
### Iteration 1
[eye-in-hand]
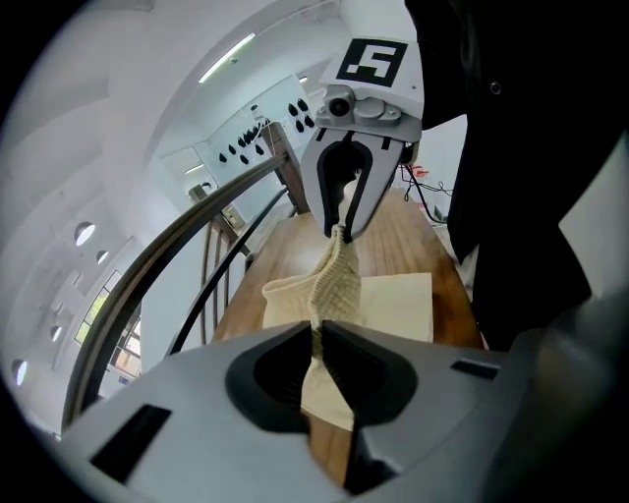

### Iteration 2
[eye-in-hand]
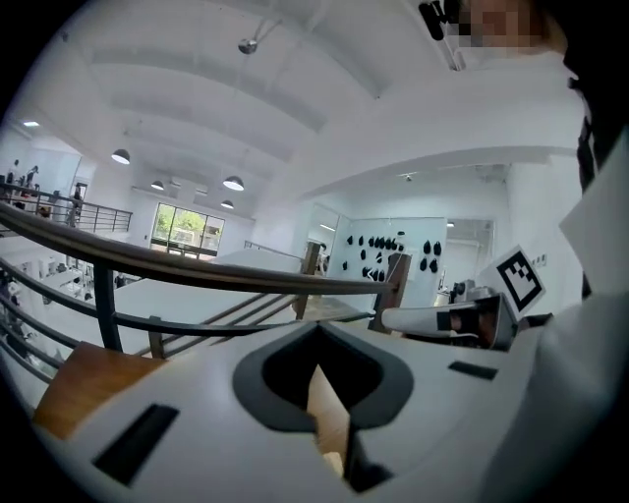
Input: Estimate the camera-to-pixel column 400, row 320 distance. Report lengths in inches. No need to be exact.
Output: About 5 in.
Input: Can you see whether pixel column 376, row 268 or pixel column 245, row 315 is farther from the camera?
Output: Pixel column 376, row 268.
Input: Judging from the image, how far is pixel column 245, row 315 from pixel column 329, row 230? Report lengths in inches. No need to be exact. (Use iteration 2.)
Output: About 124 in.
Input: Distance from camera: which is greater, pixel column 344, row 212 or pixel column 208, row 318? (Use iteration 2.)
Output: Pixel column 344, row 212.
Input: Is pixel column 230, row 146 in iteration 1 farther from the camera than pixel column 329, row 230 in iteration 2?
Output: No.
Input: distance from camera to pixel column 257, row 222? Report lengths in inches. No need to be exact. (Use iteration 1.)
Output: About 30 in.
